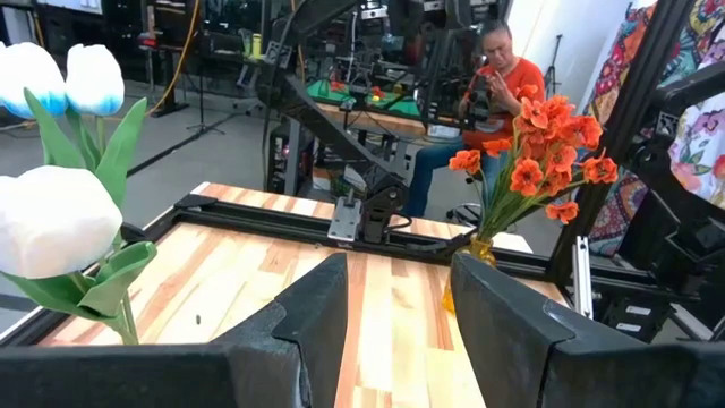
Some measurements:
**Vertical misalignment, gripper frame, to the green tulip leaf at (119, 272): how much and which way (centimetres)? Reply in plain English.**
That's 1.8 cm down, gripper frame.

**In which lateral direction, left or right, does the green tulip leaf at (119, 272) sit relative to the gripper? Reply in plain English.**
From what I can see, left.

**Which direction and how far sideways to align the fingertips with the red-orange artificial flower at (527, 176) (centimetres)? Reply in plain English.**
Maybe 16.3 cm to the right.

**What is the remaining forward travel for the fingers to reach the green tulip leaf at (119, 272) (centimetres)? Reply in plain English.**
Looks like 2.9 cm.

